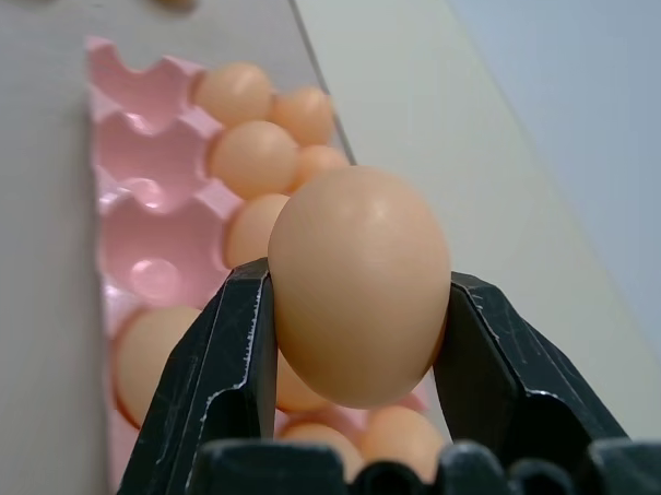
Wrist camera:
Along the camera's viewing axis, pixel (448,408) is 8.2 cm out.
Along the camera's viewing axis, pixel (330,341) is 8.0 cm out.
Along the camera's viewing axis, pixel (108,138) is 18.1 cm out.
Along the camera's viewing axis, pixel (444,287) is 8.4 cm out.
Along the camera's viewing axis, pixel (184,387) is 6.0 cm out.
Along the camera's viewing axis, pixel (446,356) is 8.5 cm out.
